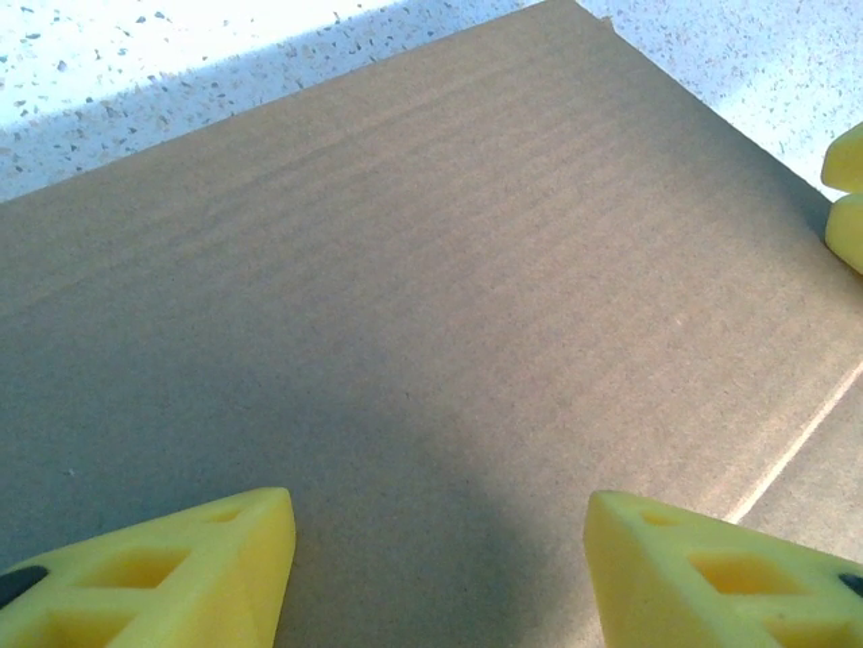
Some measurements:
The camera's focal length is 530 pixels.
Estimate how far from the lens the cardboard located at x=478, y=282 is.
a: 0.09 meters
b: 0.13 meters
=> b
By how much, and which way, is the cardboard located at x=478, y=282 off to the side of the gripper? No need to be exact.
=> Right by 0.01 meters
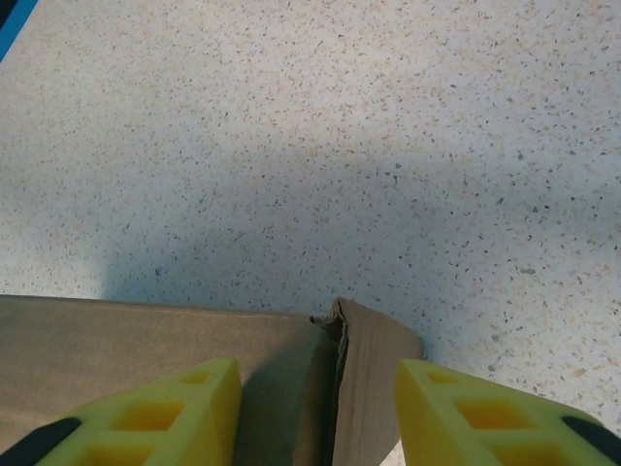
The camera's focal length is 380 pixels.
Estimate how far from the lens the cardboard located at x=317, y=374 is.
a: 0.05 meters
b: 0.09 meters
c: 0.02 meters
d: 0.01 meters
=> b
